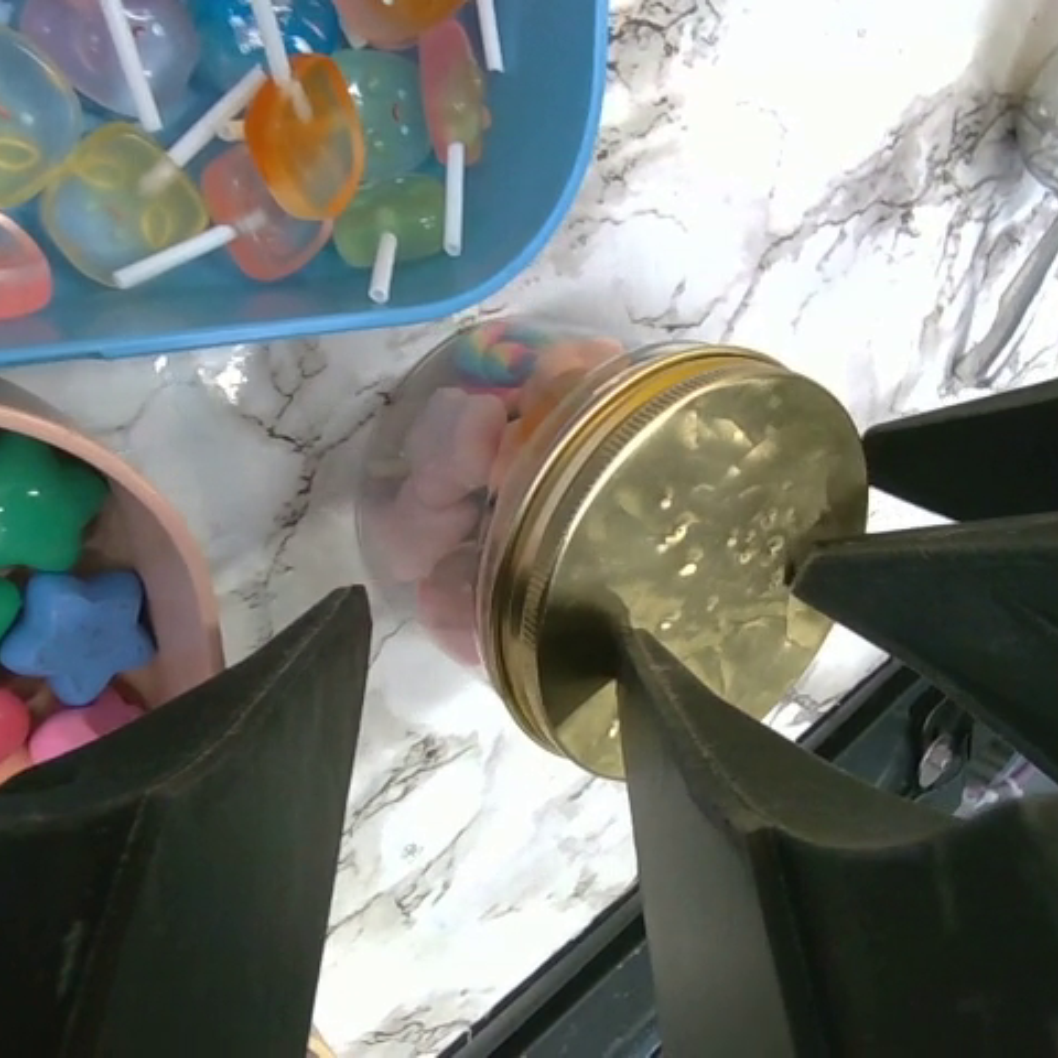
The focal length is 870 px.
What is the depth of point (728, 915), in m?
0.07
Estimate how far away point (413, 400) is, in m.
0.18
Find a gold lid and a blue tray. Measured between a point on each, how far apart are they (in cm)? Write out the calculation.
Gold lid: pixel (691, 474), depth ≈ 14.5 cm
Blue tray: pixel (545, 104), depth ≈ 14.4 cm
Gap in the image plane ≈ 6.7 cm
Depth gap = 14.5 - 14.4 = 0.1 cm
Straight-line distance = sqrt(gap in the image plane^2 + depth gap^2) = sqrt(6.7^2 + 0.1^2) = 6.7 cm
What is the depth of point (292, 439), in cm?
17.2
